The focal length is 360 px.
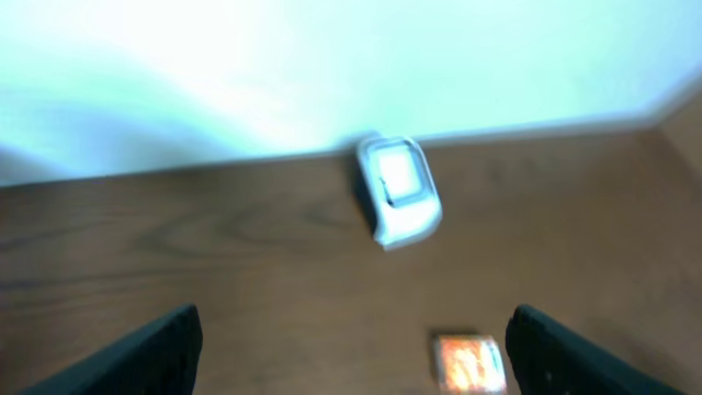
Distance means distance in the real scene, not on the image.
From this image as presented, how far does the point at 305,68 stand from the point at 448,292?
34.2 centimetres

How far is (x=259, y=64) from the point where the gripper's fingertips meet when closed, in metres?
0.340

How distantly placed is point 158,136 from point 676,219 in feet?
3.073

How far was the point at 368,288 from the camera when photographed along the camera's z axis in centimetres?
46.1

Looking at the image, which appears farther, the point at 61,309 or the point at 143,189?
the point at 143,189

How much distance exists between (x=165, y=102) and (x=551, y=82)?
552mm

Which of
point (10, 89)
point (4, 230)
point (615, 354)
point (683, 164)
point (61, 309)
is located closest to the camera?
point (10, 89)

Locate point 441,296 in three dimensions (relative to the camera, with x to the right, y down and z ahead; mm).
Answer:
(119, 134, 483)

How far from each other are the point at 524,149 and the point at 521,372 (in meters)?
0.695

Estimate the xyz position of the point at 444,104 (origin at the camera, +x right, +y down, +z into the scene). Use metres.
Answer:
(0.134, -0.138, 0.526)

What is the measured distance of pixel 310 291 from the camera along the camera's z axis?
0.439 m

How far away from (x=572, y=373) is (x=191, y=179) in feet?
1.592

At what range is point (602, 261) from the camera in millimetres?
597

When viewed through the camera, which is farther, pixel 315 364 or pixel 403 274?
pixel 403 274

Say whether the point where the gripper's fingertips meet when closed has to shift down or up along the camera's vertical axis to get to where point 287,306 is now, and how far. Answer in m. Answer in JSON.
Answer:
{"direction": "down", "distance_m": 0.095}

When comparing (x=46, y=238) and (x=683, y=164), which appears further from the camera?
(x=683, y=164)

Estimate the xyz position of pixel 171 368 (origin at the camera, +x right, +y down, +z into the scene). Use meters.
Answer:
(-0.042, 0.039, 0.081)

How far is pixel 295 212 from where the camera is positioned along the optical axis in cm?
49.1

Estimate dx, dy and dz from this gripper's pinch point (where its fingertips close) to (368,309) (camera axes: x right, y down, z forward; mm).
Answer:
(19, 106, 351)

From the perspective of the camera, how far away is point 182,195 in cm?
45.9

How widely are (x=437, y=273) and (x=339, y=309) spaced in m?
0.152

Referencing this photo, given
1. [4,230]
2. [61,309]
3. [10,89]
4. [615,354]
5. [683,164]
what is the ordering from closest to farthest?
1. [10,89]
2. [61,309]
3. [4,230]
4. [615,354]
5. [683,164]

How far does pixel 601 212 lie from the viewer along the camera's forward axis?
2.174 feet

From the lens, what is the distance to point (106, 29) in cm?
29.7

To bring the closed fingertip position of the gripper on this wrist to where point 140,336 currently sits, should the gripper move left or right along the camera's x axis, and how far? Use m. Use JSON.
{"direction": "left", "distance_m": 0.043}

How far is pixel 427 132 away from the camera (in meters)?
0.577

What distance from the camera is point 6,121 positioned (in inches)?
13.36
